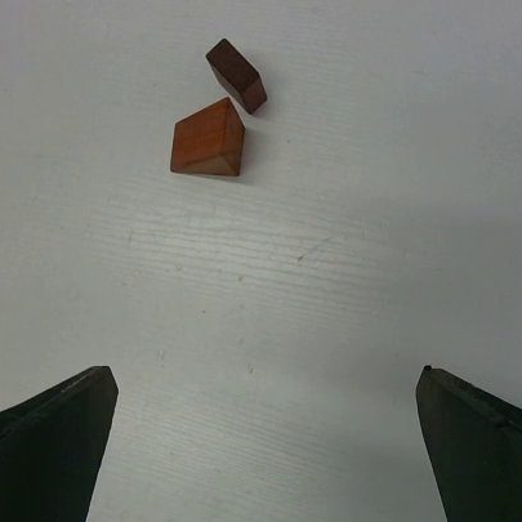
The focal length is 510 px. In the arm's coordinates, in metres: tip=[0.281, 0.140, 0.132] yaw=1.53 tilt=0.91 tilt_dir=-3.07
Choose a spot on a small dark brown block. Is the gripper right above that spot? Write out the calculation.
Small dark brown block: pixel (233, 71)
Spot straight below the gripper: (301, 355)
Offset right in the image: about -0.031 m
Offset up in the image: about 0.147 m
Image right, in the arm's axes = (cos(yaw), sin(yaw)) = (cos(1.53), sin(1.53)) = (0.041, 0.999)
Image up, in the arm's axes = (-sin(yaw), cos(yaw)) = (-0.999, 0.041)
Move = offset right * image right + offset up * image up = -0.031 * (0.041, 0.999) + 0.147 * (-0.999, 0.041) = (-0.148, -0.025) m
Target = tip + move = (0.281, 0.140) + (-0.148, -0.025) = (0.133, 0.115) m
Length of the move = sqrt((-0.148)^2 + (-0.025)^2) = 0.150 m
Lined up (within 0.02 m)? 0.150 >= 0.02, so no
